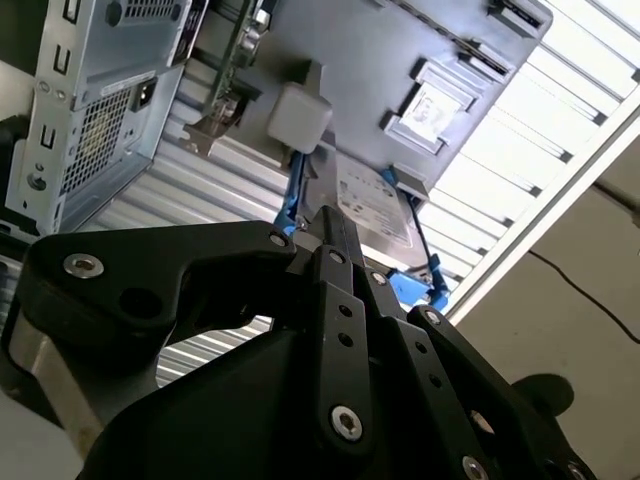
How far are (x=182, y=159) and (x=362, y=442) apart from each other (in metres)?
0.351

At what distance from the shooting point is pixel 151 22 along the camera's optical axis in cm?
21.5

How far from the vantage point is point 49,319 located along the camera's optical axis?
6.6cm

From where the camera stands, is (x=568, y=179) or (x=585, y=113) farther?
(x=568, y=179)

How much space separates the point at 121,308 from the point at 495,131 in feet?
1.180

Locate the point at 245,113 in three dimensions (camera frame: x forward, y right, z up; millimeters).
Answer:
(302, -56, 96)

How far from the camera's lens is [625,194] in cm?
55.8

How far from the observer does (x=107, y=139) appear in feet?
0.896

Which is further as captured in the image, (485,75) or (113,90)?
(485,75)

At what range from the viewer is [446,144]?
0.346 metres

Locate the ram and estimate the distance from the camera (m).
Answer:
(228, 70), 0.259 m

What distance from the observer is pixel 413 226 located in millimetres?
301

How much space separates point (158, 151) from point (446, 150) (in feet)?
0.858

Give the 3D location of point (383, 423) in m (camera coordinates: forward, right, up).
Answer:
(0.075, 0.012, -0.035)

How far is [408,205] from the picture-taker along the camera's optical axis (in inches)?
12.94

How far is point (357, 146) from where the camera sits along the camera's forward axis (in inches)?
13.81

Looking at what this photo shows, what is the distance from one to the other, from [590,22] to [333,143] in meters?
0.221

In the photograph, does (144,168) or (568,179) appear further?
(568,179)
